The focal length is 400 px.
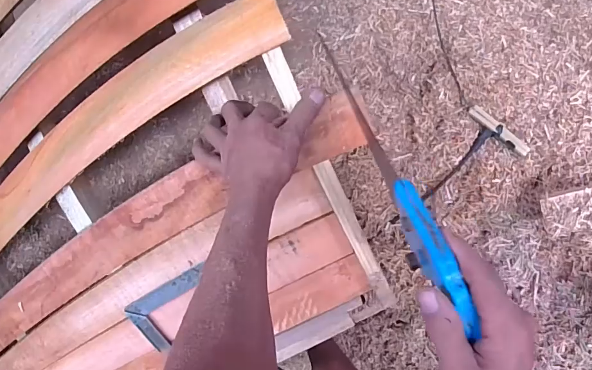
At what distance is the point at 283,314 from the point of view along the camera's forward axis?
0.60m

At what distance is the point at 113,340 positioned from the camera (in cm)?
58.6

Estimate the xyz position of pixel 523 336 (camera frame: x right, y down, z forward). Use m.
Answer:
(0.151, 0.102, 0.220)

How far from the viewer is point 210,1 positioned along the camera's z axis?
0.44 meters

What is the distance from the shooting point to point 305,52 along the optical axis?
81.7cm

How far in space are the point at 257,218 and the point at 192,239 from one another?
0.22 metres

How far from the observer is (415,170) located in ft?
2.57

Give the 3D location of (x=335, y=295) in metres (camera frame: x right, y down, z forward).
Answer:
(0.059, 0.170, 0.595)

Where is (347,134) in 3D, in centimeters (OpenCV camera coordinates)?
(6.0, -6.0, 47.0)

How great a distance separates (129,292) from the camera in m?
0.56

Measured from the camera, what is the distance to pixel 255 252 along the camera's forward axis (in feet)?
1.10

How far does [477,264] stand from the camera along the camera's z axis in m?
0.25

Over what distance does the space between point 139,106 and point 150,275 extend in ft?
0.82

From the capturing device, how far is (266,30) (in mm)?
421
